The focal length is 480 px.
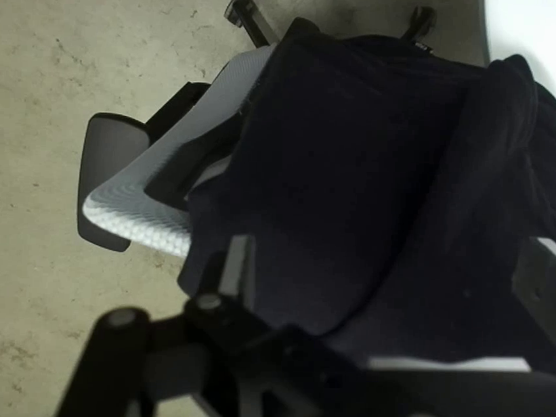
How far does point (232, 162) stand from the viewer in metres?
0.226

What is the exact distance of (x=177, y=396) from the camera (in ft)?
0.388

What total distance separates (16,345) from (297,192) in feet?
6.960

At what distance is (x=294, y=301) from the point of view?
202 mm

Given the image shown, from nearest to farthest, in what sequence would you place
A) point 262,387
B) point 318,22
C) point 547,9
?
1. point 262,387
2. point 547,9
3. point 318,22

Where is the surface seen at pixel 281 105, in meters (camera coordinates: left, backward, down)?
(-0.002, -0.255, -0.055)

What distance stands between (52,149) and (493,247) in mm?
1531

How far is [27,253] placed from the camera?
1725mm

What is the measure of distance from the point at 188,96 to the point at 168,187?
0.663 meters

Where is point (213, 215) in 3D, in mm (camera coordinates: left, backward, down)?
(28, -208, 3)

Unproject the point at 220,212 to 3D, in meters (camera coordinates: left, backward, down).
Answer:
(0.024, -0.208, 0.002)

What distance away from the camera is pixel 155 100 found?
1357 mm

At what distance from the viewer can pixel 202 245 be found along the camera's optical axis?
207mm

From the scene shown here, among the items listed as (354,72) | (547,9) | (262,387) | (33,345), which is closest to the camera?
(262,387)

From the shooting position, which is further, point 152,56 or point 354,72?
point 152,56

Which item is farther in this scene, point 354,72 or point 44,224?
point 44,224

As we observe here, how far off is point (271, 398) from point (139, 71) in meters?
1.350

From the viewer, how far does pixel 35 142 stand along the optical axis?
149.7cm

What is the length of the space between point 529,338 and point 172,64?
125.8 cm

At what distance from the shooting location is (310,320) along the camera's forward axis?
20.1cm

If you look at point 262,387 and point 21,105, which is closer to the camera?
point 262,387

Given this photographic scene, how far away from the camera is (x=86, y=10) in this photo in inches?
50.02

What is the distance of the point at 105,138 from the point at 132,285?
3.594 ft
